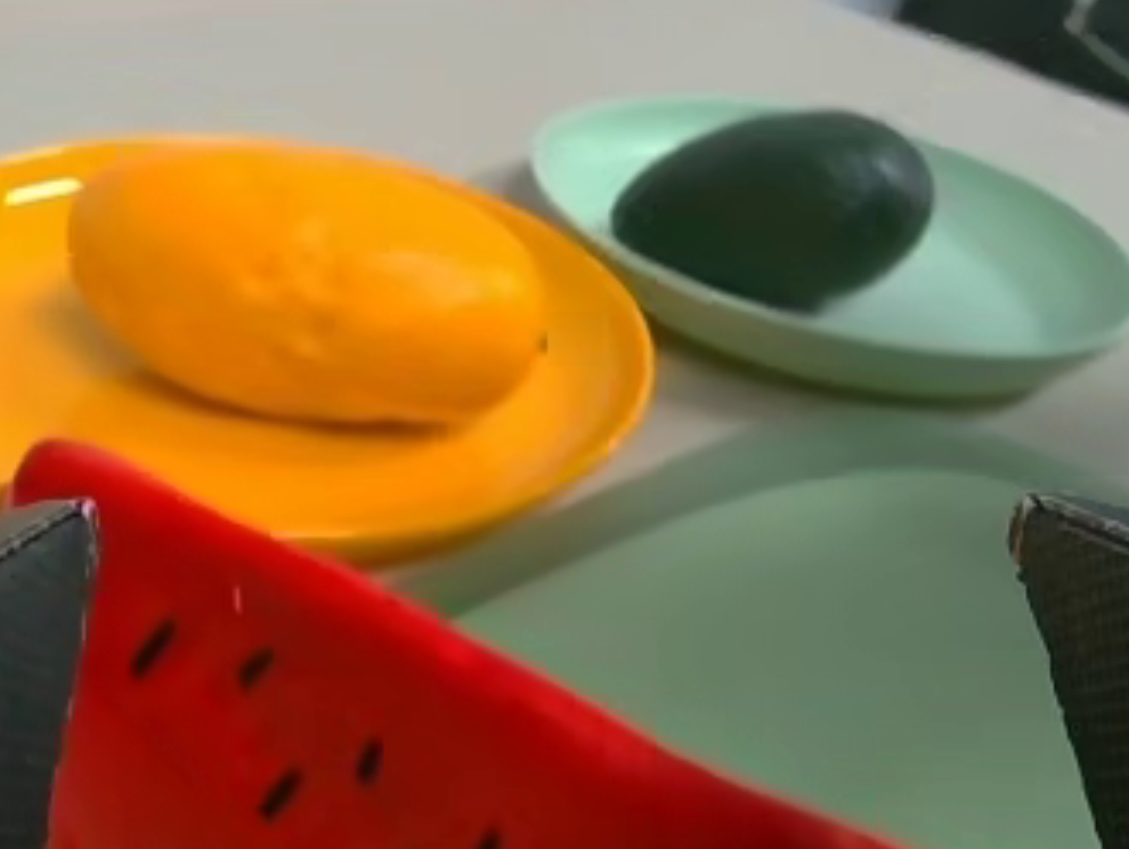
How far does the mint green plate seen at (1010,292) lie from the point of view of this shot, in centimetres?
42.8
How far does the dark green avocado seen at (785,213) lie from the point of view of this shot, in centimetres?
38.4
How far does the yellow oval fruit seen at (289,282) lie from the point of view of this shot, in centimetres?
28.6
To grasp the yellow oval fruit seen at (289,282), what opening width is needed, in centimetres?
6.1
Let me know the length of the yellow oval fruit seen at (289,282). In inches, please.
4.1
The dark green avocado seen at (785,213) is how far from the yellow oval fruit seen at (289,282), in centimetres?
16.5
